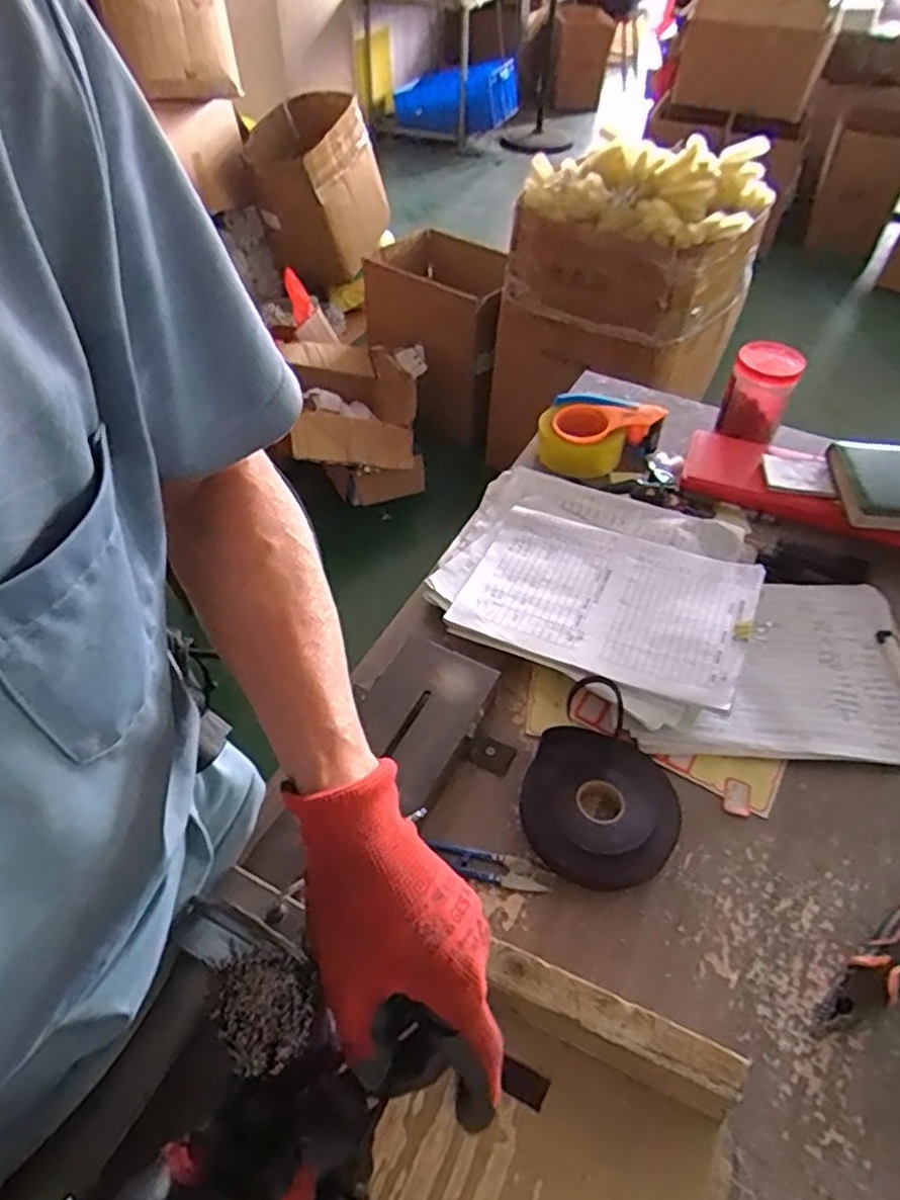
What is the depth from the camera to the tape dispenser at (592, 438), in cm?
100.7
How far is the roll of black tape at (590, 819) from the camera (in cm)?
64.5
